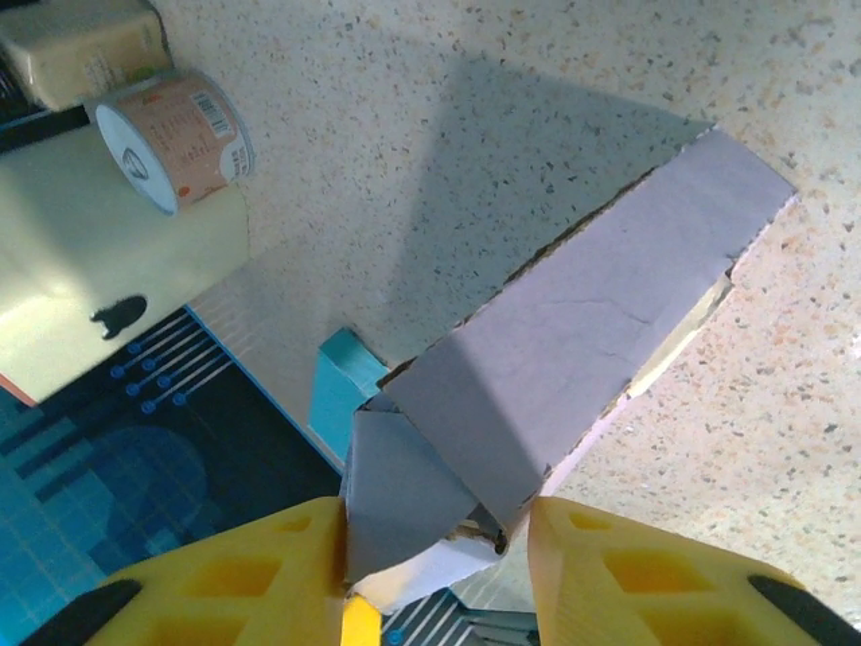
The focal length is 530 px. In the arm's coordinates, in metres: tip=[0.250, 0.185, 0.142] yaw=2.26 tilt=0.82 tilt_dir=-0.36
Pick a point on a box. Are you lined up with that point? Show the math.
Box: pixel (592, 323)
Spot straight below the gripper: (440, 524)
Offset right in the image ~ -0.001 m
Offset up in the image ~ 0.015 m
Image right, in the arm's axes = (cos(yaw), sin(yaw)) = (cos(2.26), sin(2.26)) = (-0.636, 0.772)
Image up, in the arm's axes = (-sin(yaw), cos(yaw)) = (-0.772, -0.636)
Move = offset right * image right + offset up * image up = -0.001 * (-0.636, 0.772) + 0.015 * (-0.772, -0.636) = (-0.011, -0.010) m
New position = tip + move = (0.250, 0.185) + (-0.011, -0.010) = (0.239, 0.175) m
Distance to move = sqrt((-0.011)**2 + (-0.010)**2) = 0.015 m
Lined up (within 0.02 m)? 0.015 < 0.02, so yes
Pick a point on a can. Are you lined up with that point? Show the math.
Can: pixel (175, 141)
Spot straight below the gripper: (440, 524)
Offset right in the image ~ -0.290 m
Offset up in the image ~ -0.062 m, ignoring height (the point only appears above the landing spot because of the viewpoint)
Image right, in the arm's axes = (cos(yaw), sin(yaw)) = (cos(2.26), sin(2.26)) = (-0.636, 0.772)
Image up, in the arm's axes = (-sin(yaw), cos(yaw)) = (-0.772, -0.636)
Move = offset right * image right + offset up * image up = -0.290 * (-0.636, 0.772) + (-0.062) * (-0.772, -0.636) = (0.232, -0.184) m
New position = tip + move = (0.250, 0.185) + (0.232, -0.184) = (0.482, 0.001) m
Distance to move = sqrt(0.232**2 + (-0.184)**2) = 0.296 m
Lined up (within 0.02 m)? 0.296 >= 0.02, so no
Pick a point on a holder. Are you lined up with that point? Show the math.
Holder: pixel (108, 269)
Spot straight below the gripper: (440, 524)
Offset right in the image ~ -0.317 m
Offset up in the image ~ -0.136 m, ignoring height (the point only appears above the landing spot because of the viewpoint)
Image right, in the arm's axes = (cos(yaw), sin(yaw)) = (cos(2.26), sin(2.26)) = (-0.636, 0.772)
Image up, in the arm's axes = (-sin(yaw), cos(yaw)) = (-0.772, -0.636)
Move = offset right * image right + offset up * image up = -0.317 * (-0.636, 0.772) + (-0.136) * (-0.772, -0.636) = (0.307, -0.158) m
New position = tip + move = (0.250, 0.185) + (0.307, -0.158) = (0.557, 0.027) m
Distance to move = sqrt(0.307**2 + (-0.158)**2) = 0.345 m
Lined up (within 0.02 m)? 0.345 >= 0.02, so no
